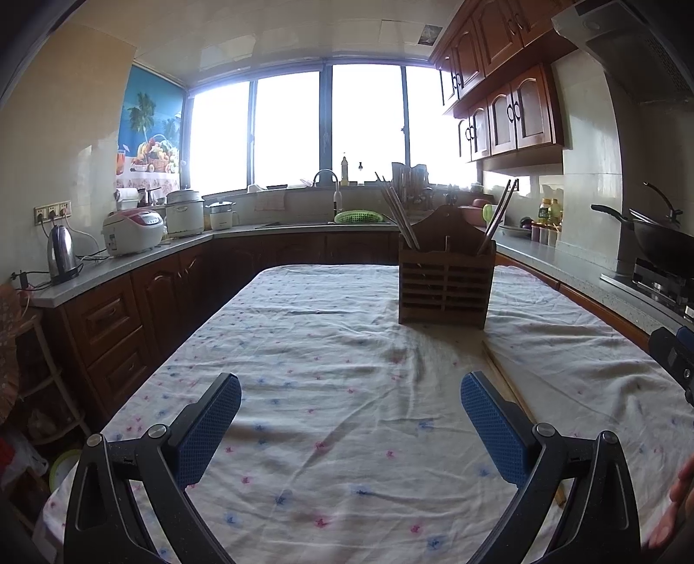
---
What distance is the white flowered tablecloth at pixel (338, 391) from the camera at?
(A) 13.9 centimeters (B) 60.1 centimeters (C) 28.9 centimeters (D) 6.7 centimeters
C
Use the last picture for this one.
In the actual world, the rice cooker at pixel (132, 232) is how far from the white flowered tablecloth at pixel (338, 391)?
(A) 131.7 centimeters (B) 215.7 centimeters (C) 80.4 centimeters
A
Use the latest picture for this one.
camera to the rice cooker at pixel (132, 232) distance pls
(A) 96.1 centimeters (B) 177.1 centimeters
A
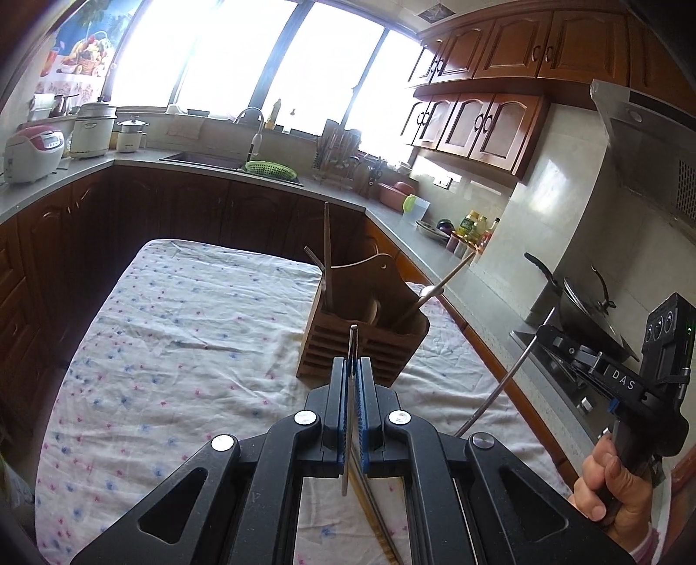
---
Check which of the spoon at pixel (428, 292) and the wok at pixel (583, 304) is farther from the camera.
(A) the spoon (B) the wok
B
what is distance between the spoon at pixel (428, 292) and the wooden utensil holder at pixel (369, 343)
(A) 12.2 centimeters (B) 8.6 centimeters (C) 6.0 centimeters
A
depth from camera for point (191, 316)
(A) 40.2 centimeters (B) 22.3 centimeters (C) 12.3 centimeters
A
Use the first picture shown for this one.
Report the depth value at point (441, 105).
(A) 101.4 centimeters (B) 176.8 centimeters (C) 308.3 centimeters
B
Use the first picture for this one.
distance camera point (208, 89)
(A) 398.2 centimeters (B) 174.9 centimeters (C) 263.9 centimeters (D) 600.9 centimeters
B
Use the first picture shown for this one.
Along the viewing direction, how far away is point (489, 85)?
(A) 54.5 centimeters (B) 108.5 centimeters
B
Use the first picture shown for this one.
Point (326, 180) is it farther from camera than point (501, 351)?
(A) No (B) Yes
B
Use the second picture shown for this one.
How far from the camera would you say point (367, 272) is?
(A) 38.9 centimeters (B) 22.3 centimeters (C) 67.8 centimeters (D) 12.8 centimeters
A
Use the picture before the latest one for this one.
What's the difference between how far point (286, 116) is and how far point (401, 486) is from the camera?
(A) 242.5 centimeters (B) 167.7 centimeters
B
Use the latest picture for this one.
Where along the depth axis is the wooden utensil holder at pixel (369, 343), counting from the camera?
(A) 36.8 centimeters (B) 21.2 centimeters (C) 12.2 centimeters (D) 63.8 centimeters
A
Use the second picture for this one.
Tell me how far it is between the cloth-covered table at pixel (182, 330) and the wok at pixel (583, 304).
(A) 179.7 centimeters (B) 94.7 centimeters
B
